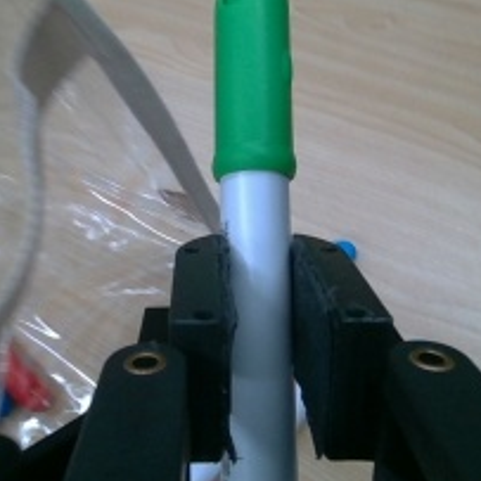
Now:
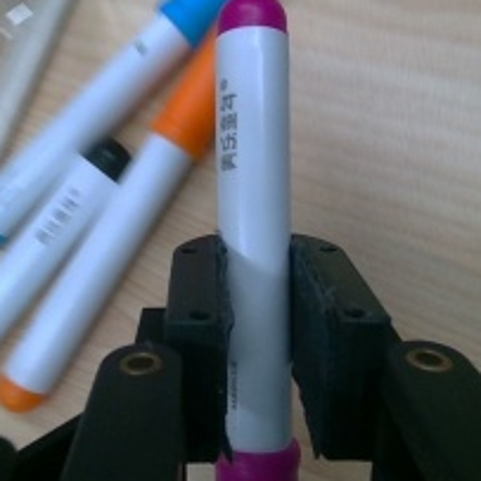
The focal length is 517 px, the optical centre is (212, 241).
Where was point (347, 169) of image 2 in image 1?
hidden
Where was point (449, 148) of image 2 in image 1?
hidden
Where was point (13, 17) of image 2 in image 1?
hidden
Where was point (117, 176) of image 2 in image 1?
hidden
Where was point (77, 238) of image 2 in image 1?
hidden
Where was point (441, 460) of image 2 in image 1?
on the gripper
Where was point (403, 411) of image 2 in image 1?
on the gripper
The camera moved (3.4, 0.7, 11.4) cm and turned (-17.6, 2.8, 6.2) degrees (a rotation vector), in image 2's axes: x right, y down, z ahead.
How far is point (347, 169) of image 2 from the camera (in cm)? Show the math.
Match in image 1: hidden, so can't triangulate
Depth ≈ 15.3 cm
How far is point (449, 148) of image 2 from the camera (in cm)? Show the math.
Match in image 1: hidden, so can't triangulate
Depth ≈ 14.9 cm
